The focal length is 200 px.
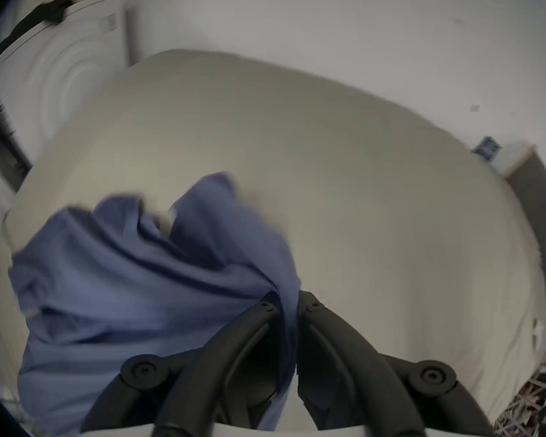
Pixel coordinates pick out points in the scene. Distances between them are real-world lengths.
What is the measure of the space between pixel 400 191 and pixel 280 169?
0.23 m

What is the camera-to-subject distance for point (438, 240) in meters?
0.28

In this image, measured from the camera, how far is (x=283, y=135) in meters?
0.34

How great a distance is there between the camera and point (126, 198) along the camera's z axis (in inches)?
9.13

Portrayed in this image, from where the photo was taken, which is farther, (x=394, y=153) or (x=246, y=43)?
(x=246, y=43)

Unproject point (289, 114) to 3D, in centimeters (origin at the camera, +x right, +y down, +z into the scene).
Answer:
(3.1, -22.0, 37.9)

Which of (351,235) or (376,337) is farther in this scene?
(351,235)

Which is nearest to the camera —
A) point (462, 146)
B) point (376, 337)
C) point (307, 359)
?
point (307, 359)

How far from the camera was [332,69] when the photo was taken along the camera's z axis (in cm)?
58.3

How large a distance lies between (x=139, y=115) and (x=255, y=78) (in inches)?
12.43

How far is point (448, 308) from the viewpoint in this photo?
223 millimetres

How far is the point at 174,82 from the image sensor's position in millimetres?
394

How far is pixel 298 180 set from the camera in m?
0.29

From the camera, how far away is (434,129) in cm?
54.8

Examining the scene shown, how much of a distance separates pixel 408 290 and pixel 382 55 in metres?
0.77

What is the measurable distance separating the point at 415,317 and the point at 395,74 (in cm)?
81.0

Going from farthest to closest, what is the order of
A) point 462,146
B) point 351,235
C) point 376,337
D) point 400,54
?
point 462,146, point 400,54, point 351,235, point 376,337

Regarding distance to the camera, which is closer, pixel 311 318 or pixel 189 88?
pixel 311 318

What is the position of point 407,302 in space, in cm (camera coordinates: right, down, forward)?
(19.0, 12.4, 22.5)

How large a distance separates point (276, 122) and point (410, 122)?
0.50m

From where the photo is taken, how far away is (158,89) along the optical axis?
0.37 metres

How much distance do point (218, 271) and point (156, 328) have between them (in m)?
0.11

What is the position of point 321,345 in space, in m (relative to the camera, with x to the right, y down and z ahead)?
(0.018, 0.052, 0.068)
